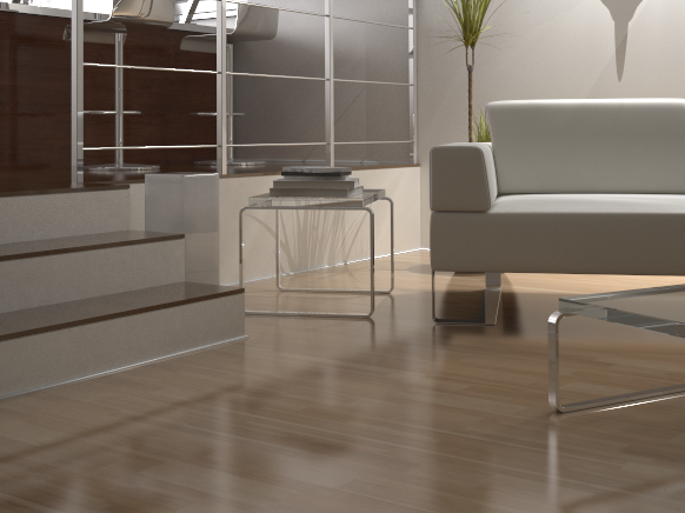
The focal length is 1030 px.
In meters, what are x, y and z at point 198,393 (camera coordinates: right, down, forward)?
(-0.35, 0.32, 2.53)

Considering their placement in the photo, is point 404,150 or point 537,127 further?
point 404,150

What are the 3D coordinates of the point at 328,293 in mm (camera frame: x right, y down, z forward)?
(-53, 138, 4036)

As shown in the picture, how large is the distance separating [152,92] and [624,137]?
280 cm

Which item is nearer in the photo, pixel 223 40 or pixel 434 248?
pixel 434 248

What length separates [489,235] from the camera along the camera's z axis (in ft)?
10.5

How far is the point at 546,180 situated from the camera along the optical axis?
3.74m

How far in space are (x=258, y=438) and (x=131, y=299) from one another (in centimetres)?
94

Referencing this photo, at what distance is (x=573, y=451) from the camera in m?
2.09

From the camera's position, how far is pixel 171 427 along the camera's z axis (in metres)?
2.25

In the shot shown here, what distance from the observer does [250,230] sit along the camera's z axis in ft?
14.2

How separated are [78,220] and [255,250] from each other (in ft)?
3.99

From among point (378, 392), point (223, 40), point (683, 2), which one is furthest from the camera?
point (683, 2)

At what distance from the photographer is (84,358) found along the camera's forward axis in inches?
105

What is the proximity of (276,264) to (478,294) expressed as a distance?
3.14 feet

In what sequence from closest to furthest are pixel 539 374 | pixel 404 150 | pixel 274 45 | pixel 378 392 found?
pixel 378 392
pixel 539 374
pixel 404 150
pixel 274 45

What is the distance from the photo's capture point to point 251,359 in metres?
2.90

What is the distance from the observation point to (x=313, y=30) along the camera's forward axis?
5.74 meters

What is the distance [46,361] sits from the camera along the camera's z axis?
2583 millimetres

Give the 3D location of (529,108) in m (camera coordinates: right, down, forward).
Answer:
(0.69, -0.55, 3.79)

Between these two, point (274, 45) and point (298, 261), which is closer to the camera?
point (298, 261)

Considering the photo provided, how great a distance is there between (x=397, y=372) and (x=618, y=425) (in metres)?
0.66

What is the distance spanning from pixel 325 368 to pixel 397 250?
2554 millimetres
